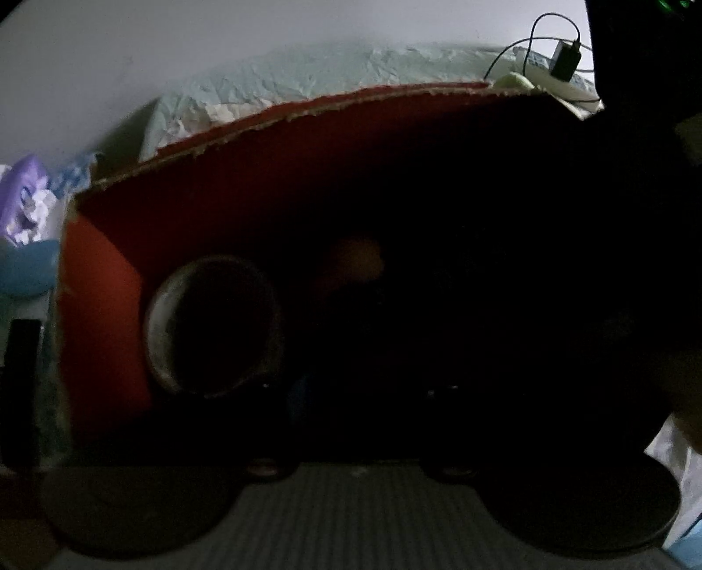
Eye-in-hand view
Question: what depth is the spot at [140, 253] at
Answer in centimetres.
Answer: ~15.4 cm

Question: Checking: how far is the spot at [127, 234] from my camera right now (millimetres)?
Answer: ~137 mm

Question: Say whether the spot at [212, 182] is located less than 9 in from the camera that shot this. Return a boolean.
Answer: true

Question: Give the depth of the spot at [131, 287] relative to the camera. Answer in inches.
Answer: ~5.9 in

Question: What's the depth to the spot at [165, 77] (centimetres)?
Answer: ~34.7 cm

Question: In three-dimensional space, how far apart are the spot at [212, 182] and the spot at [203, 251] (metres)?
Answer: ~0.054 m

